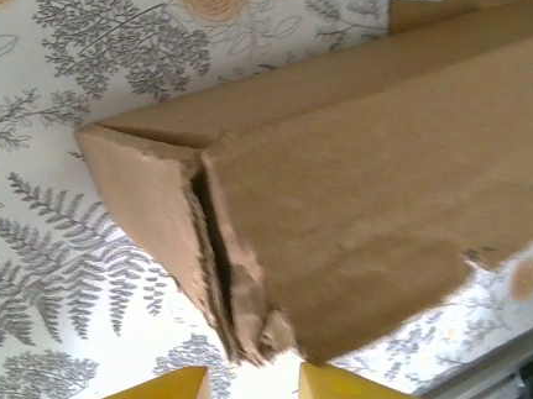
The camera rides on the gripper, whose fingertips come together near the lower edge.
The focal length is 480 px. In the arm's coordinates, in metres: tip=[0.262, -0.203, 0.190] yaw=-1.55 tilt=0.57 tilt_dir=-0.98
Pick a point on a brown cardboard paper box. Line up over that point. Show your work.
Brown cardboard paper box: pixel (314, 198)
Going straight down, the gripper lands at: (213, 349)
Gap right in the image ≈ 0.019 m
Gap up in the image ≈ 0.035 m
Image right, in the arm's axes = (cos(yaw), sin(yaw)) = (cos(-1.55), sin(-1.55)) = (0.021, -1.000)
Image up, in the arm's axes = (-sin(yaw), cos(yaw)) = (1.000, 0.021)
Move = gap right * image right + gap up * image up = 0.019 * (0.021, -1.000) + 0.035 * (1.000, 0.021) = (0.035, -0.018) m
New position = tip + move = (0.262, -0.203) + (0.035, -0.018) = (0.297, -0.221) m
Length of the move = sqrt(0.035^2 + (-0.018)^2) = 0.039 m
Lined up before moving (within 0.02 m)? 0.039 >= 0.02, so no
